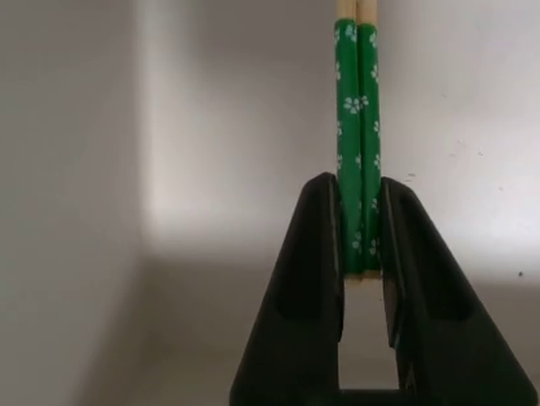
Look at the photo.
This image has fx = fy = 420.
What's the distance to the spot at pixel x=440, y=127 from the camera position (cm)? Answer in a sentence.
The depth of the spot at pixel x=440, y=127 is 20.6 cm.

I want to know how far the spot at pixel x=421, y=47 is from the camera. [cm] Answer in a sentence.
Seen from the camera, the spot at pixel x=421, y=47 lies at a depth of 19.5 cm.

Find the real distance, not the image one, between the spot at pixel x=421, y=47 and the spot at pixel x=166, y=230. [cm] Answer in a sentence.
From the spot at pixel x=421, y=47 to the spot at pixel x=166, y=230 it is 16.5 cm.

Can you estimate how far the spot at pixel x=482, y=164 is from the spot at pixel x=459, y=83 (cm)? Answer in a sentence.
From the spot at pixel x=459, y=83 to the spot at pixel x=482, y=164 it is 4.4 cm.

